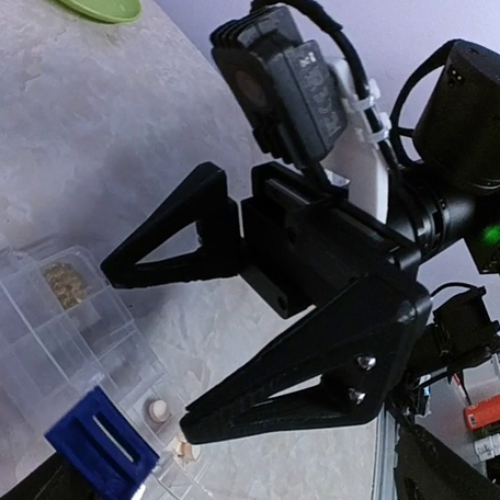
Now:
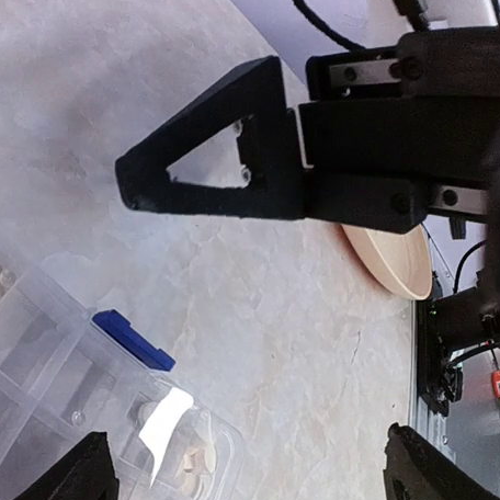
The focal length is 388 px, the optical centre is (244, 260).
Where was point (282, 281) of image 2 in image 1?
hidden
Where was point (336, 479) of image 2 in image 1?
[317, 453]
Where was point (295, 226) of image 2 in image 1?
hidden
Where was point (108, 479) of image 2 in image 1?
on the gripper
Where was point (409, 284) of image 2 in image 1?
hidden
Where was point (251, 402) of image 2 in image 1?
hidden
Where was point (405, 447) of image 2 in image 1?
on the gripper
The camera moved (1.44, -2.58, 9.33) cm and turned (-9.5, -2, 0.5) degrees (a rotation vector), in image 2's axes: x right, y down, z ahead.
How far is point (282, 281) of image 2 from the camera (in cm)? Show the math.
Match in image 1: hidden, so can't triangulate
Depth ≈ 22.8 cm
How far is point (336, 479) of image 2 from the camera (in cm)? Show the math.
Match in image 1: (317, 453)
Lens distortion: too large to triangulate
Depth ≈ 19.7 cm
